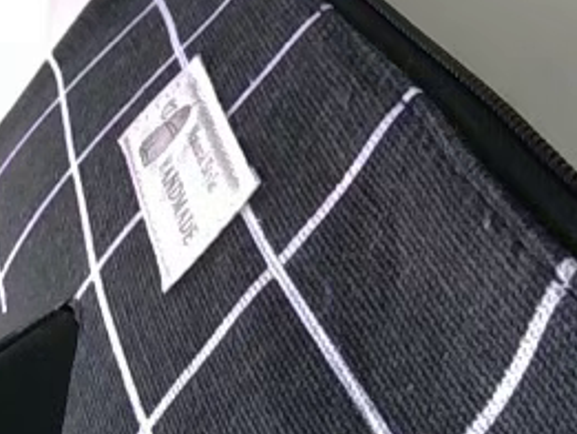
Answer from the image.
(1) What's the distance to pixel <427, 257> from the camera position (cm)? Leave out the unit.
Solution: 11.9
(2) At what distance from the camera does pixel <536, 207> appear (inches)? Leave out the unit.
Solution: 4.4
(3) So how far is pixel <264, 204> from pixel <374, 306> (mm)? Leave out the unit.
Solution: 32
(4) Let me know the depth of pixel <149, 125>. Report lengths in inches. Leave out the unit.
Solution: 7.3
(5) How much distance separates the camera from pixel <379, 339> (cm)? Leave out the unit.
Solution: 11.8
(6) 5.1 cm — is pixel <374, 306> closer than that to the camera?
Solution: No.
